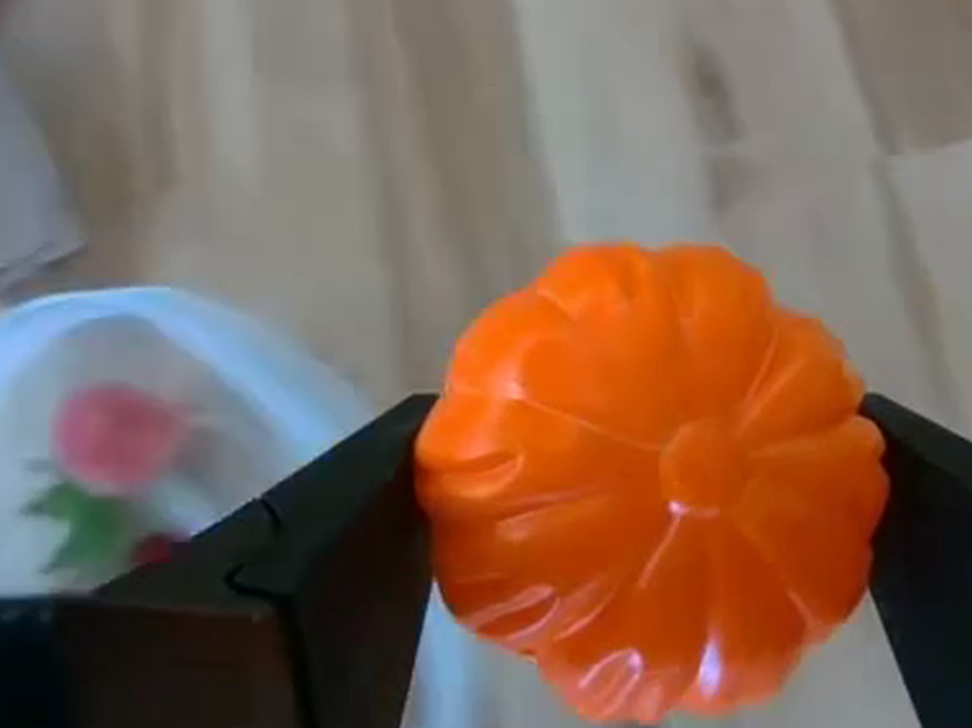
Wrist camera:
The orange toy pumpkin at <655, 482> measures 5.0 centimeters across.
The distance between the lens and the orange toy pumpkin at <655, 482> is 8.1 centimeters.
